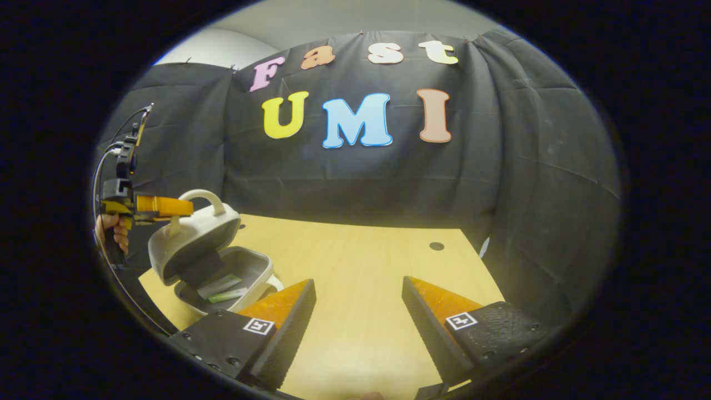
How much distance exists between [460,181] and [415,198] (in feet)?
0.73

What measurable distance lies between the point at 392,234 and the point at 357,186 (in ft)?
0.96

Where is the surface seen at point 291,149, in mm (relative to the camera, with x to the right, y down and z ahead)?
(-330, -317, 815)

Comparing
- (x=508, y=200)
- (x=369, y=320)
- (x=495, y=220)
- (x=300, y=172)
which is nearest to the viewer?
(x=369, y=320)

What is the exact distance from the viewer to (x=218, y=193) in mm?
940

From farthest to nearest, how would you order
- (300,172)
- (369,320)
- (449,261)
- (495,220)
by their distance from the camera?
1. (300,172)
2. (495,220)
3. (449,261)
4. (369,320)

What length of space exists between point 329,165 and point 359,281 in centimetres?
58.8

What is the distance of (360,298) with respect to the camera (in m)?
0.36

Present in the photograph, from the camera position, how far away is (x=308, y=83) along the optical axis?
2.259ft

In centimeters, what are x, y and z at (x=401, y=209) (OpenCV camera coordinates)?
(20.3, 2.5, 77.3)

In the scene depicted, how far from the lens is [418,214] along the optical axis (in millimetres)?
760

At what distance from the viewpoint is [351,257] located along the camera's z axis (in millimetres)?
519

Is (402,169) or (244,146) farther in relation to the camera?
(244,146)

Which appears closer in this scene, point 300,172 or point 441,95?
point 441,95

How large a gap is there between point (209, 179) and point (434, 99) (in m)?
1.39

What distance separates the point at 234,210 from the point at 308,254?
85.9 cm

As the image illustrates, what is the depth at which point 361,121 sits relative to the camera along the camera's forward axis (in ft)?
2.29

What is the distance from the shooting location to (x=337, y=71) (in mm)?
636

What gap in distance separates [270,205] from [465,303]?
1028mm

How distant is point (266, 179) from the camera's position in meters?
0.90

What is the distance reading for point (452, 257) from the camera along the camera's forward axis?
482 mm

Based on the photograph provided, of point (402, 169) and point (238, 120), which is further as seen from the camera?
point (238, 120)

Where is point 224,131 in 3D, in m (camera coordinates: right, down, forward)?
(-0.941, -0.588, 0.888)
